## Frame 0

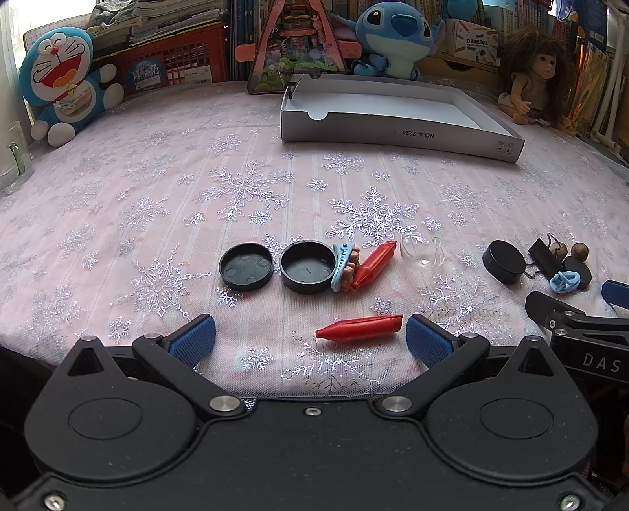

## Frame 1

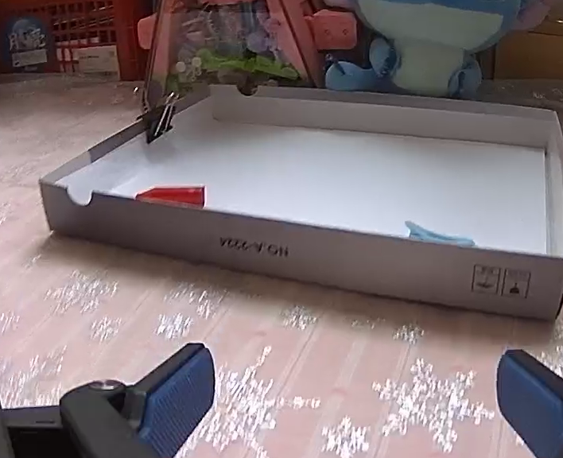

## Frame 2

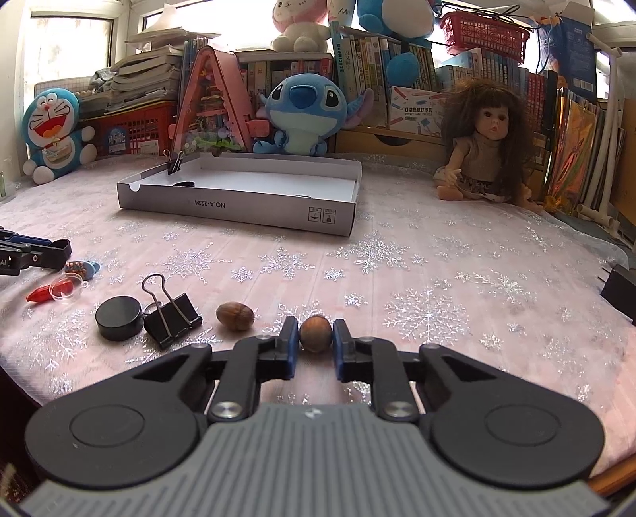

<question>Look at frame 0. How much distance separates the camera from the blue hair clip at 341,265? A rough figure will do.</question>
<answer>160 mm</answer>
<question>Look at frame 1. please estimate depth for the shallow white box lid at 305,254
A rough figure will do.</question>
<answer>287 mm</answer>
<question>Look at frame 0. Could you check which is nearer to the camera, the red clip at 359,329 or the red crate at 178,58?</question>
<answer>The red clip</answer>
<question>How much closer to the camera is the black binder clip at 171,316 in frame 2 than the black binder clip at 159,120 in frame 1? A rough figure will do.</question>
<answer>287 mm</answer>
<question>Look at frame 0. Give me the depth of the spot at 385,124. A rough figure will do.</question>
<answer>283 mm</answer>
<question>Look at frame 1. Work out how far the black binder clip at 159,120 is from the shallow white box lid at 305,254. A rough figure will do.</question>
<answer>217 mm</answer>
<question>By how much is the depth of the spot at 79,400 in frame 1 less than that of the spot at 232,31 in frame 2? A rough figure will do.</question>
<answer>572 mm</answer>
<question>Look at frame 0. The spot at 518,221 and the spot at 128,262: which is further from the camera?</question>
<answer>The spot at 518,221</answer>
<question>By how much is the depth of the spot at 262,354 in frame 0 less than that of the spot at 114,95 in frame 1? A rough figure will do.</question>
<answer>476 mm</answer>
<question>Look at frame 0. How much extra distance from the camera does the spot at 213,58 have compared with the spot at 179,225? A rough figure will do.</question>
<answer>273 mm</answer>
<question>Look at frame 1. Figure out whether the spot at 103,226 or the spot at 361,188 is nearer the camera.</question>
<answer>The spot at 103,226</answer>
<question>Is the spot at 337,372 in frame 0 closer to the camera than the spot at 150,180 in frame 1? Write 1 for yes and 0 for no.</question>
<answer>1</answer>
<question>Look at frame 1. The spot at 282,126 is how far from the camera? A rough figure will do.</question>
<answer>507 mm</answer>
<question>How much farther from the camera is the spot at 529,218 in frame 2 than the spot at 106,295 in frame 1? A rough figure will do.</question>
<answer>92 mm</answer>
